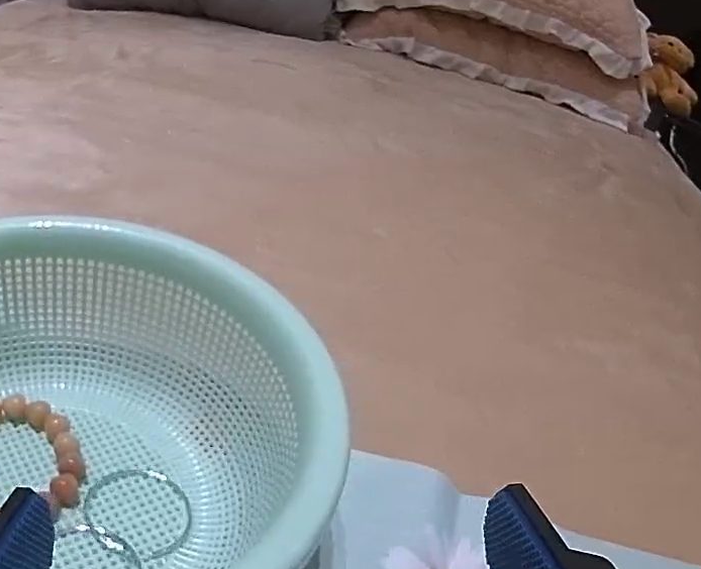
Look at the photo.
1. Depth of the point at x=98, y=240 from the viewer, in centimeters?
26.1 cm
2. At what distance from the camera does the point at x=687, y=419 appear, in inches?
14.5 in
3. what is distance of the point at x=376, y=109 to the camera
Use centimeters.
80.8 cm
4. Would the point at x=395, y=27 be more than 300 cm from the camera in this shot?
no
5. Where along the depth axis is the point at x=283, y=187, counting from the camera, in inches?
20.3 in
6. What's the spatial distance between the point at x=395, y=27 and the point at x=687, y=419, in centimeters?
107.8 cm
